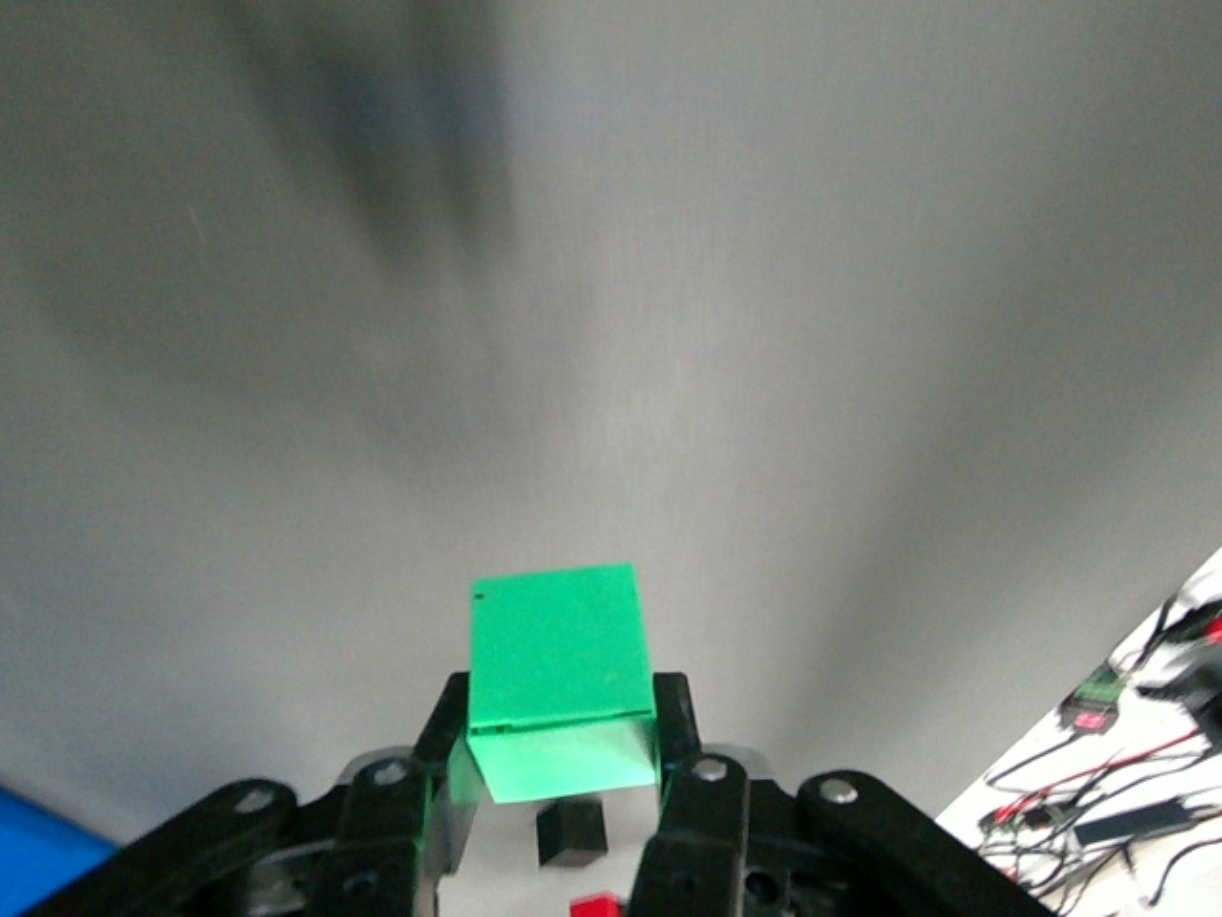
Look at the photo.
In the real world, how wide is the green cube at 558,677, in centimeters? 3.3 centimeters
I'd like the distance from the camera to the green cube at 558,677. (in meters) 0.136 meters
